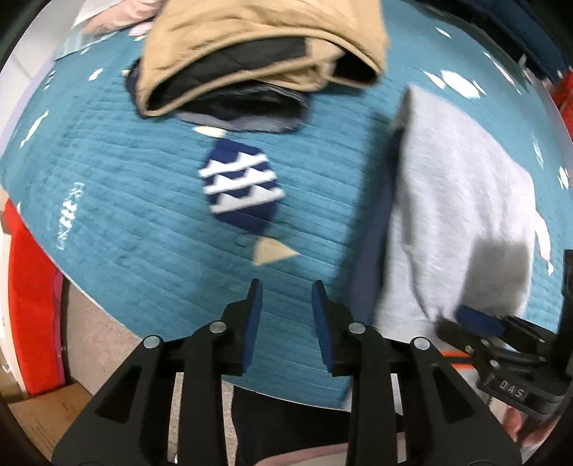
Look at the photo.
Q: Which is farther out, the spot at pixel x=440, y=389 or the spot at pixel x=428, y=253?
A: the spot at pixel x=428, y=253
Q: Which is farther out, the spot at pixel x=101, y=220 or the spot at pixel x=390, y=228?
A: the spot at pixel x=101, y=220
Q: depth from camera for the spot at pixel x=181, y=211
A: 186 millimeters
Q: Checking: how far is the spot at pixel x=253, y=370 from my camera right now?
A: 163 millimeters
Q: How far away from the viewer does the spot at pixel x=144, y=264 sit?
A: 177 millimeters
